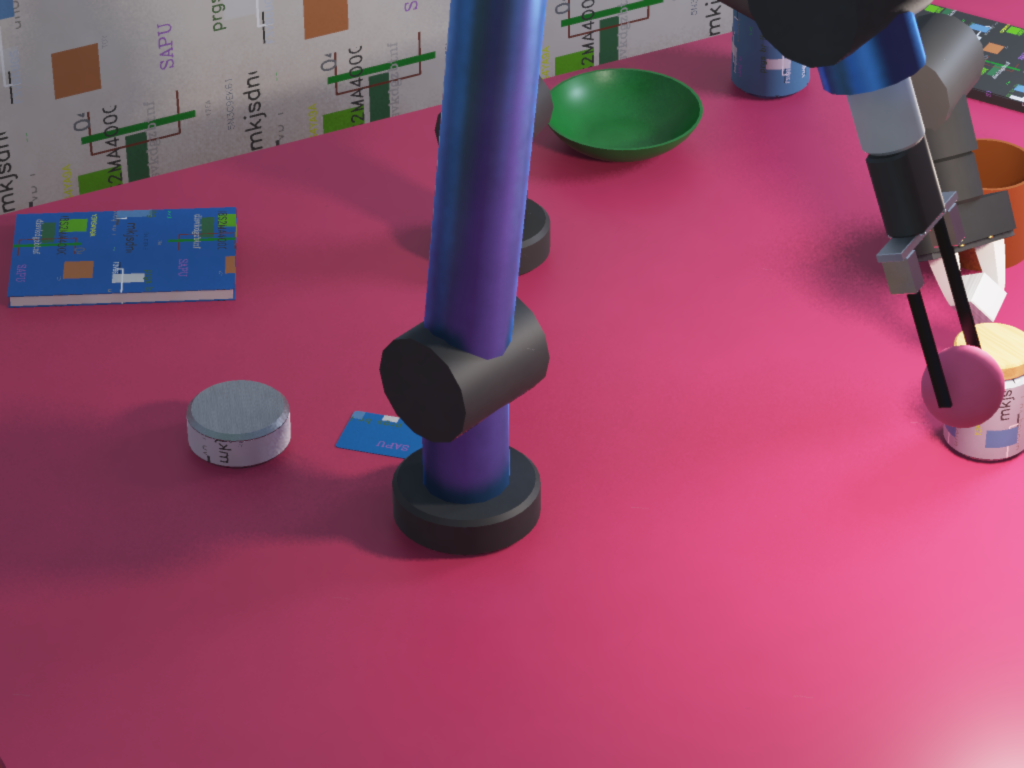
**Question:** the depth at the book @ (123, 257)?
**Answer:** 3.1 metres.

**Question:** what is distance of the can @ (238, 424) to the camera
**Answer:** 2.9 metres.

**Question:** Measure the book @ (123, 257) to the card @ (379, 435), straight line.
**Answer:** 0.3 metres.

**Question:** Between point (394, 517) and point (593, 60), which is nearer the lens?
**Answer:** Point (394, 517).

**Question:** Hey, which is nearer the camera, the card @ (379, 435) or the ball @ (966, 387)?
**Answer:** The ball.

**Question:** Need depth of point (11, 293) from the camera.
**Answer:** 3.1 metres.

